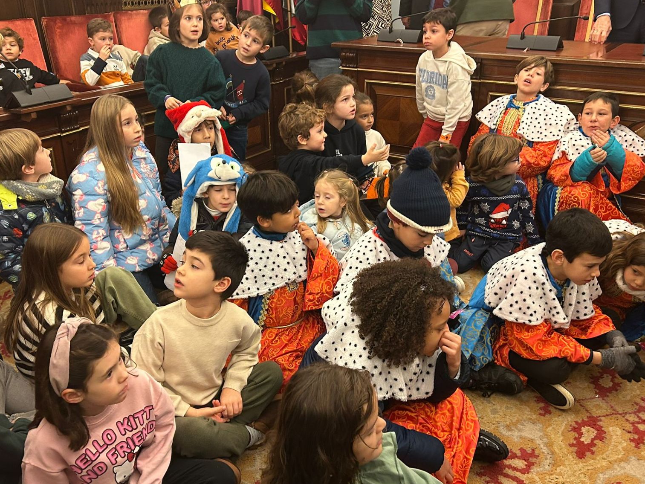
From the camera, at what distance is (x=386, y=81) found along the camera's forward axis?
4.13 meters

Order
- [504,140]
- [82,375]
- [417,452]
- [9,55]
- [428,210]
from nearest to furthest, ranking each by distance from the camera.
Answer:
[82,375] → [417,452] → [428,210] → [504,140] → [9,55]

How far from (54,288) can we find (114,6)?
3740 millimetres

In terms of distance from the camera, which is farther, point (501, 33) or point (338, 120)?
point (501, 33)

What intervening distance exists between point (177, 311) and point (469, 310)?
109 cm

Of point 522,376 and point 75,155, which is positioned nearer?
point 522,376

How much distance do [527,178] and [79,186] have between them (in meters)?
2.24

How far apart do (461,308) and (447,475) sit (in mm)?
760

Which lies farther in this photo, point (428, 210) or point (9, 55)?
point (9, 55)

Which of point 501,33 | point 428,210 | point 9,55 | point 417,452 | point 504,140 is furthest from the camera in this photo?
point 501,33

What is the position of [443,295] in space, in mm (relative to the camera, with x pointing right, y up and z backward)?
(316, -140, -1644)

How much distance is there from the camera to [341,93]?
3167 millimetres

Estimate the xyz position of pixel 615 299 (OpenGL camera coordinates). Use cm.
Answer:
(116, -23, -251)

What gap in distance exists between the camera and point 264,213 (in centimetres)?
216

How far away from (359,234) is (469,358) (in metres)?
0.71

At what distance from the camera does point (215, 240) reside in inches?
72.3

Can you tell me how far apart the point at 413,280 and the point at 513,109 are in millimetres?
2147

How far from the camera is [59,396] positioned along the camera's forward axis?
4.58 ft

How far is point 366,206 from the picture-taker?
10.8ft

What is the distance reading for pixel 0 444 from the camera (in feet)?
4.65

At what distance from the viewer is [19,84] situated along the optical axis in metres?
3.36

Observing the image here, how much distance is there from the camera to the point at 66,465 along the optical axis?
1456mm

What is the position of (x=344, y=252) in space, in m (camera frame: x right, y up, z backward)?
(0.09, -0.04, -2.60)
